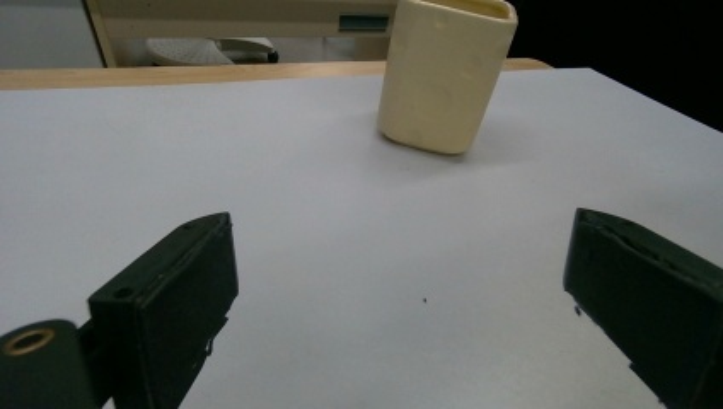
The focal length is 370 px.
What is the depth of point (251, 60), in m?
1.940
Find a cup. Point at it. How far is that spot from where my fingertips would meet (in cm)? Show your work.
Where the fingertips would meet: pixel (395, 225), depth: about 11.2 cm
Cup: pixel (452, 34), depth: about 24.2 cm
Forward = object depth - fingertip depth = 24.2 - 11.2 = 13.0 cm
Right of the fingertips: about 5.0 cm
Down from the fingertips: about -11.8 cm
Straight-line distance = sqrt(forward^2 + right^2 + down^2) = sqrt(13.0^2 + 5.0^2 + (-11.8)^2) = 18.3 cm
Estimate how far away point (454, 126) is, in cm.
28.3
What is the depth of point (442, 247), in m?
0.227
